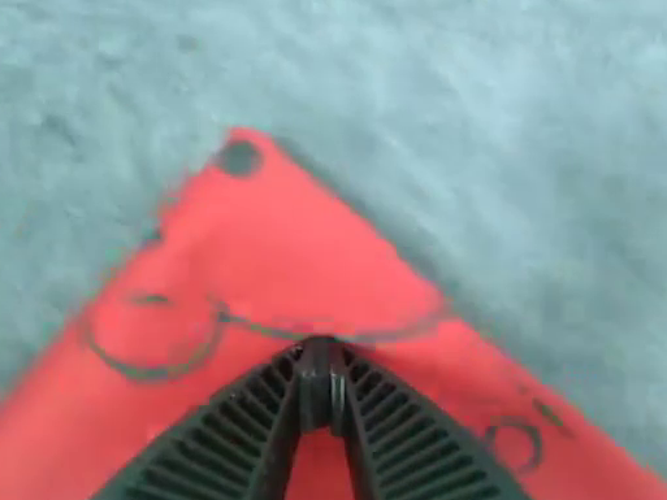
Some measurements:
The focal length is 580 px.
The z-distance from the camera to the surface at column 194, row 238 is 13.4 cm.
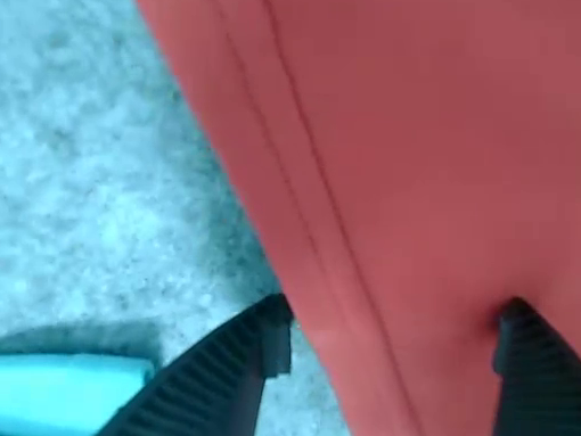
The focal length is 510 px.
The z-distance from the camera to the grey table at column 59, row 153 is 12.8 cm.
